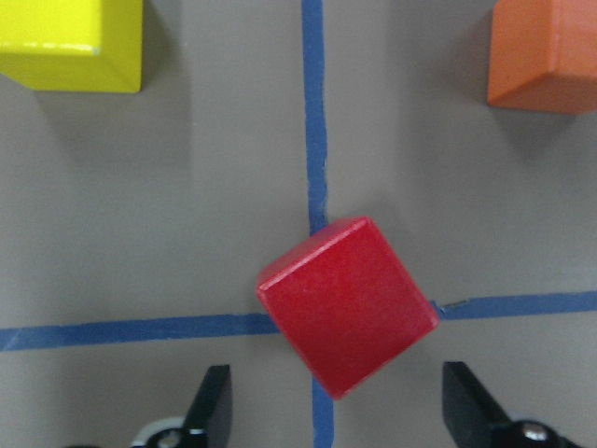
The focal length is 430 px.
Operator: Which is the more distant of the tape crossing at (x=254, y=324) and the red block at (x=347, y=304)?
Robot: The tape crossing.
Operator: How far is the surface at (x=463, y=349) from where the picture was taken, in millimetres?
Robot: 208 millimetres.
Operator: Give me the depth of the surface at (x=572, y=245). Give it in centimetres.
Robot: 21.1 centimetres.
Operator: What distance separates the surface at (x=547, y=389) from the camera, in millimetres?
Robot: 212 millimetres.
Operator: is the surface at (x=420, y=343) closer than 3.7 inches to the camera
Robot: No.
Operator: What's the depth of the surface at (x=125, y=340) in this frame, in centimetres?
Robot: 19.6 centimetres.
